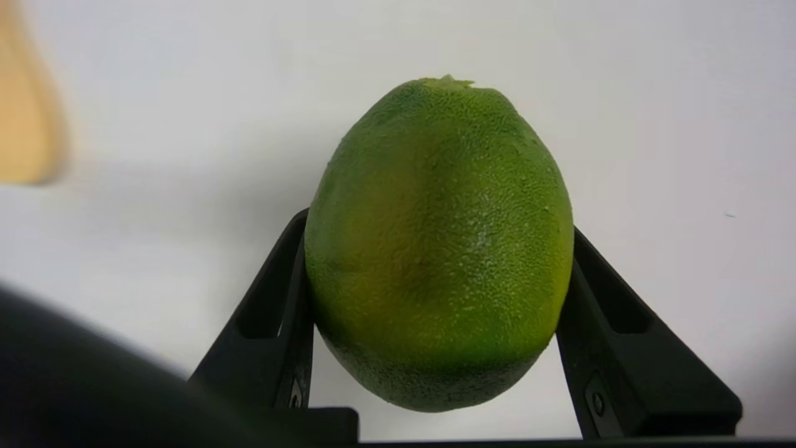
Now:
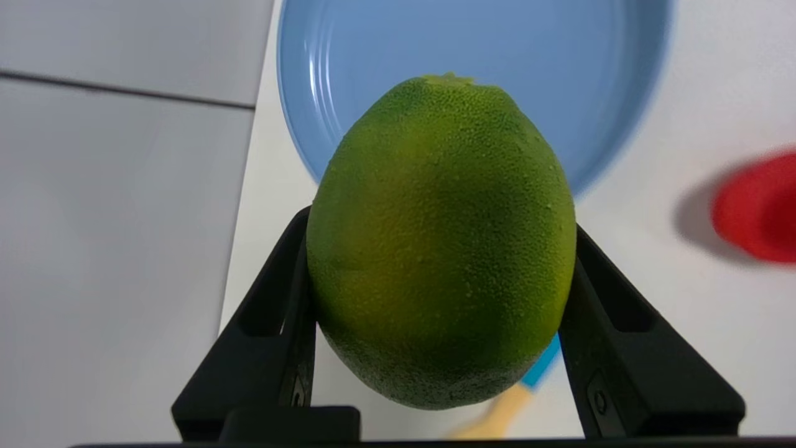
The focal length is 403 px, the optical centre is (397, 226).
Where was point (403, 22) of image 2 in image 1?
out of view
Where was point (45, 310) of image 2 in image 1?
out of view
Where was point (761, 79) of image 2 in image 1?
out of view
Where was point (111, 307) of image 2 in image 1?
out of view
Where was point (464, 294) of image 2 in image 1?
moved
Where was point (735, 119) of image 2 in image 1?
out of view
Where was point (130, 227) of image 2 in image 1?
out of view
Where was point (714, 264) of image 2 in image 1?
out of view
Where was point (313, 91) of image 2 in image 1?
out of view
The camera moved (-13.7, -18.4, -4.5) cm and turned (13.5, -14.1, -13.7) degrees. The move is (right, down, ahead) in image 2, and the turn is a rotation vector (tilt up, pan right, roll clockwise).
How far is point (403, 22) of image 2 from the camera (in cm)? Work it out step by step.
Same point in image 1: out of view, so can't triangulate
Estimated depth ≈ 23.5 cm
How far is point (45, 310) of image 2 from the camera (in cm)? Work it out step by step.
Same point in image 1: out of view, so can't triangulate
Estimated depth ≈ 23.7 cm
